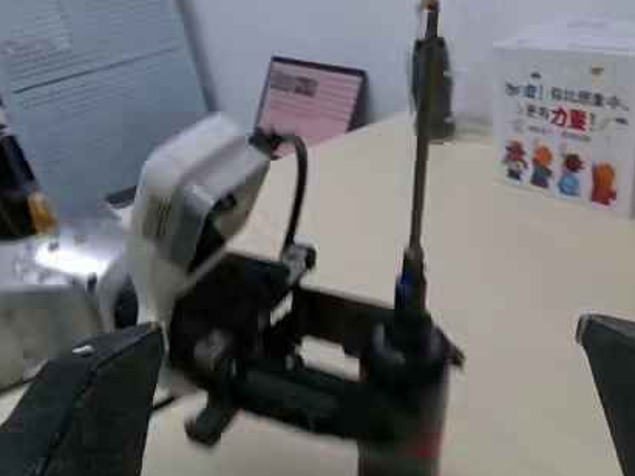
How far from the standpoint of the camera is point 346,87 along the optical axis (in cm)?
107.4

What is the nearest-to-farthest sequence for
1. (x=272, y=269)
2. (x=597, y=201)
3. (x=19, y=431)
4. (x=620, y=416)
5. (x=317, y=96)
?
(x=19, y=431) < (x=620, y=416) < (x=272, y=269) < (x=597, y=201) < (x=317, y=96)

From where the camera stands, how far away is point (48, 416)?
2.59 inches

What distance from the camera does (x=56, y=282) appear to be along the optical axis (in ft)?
0.846

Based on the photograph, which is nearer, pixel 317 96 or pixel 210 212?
pixel 210 212

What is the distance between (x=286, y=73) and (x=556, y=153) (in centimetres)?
75.2

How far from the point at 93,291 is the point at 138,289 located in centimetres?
3.1

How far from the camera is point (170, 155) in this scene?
0.210 m

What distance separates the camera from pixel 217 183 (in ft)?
0.682

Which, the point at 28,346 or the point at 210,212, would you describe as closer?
the point at 210,212

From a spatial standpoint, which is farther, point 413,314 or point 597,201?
point 597,201

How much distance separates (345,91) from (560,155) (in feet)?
1.768

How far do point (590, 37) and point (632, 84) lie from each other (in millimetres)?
90

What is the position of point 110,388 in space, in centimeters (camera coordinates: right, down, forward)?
(-2.7, 2.0, 7.6)

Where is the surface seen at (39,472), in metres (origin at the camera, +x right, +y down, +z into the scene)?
(-0.028, 0.023, 0.058)

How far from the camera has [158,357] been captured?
0.097 m

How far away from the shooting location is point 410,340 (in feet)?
0.674

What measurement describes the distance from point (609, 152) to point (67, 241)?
1.578 ft

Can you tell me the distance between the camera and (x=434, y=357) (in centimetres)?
20.8

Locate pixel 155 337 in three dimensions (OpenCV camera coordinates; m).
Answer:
(-0.026, 0.016, 0.097)

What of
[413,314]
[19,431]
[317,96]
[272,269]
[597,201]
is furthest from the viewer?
[317,96]

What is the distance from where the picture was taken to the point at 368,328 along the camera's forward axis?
257mm

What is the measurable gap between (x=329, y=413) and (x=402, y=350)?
0.112 feet
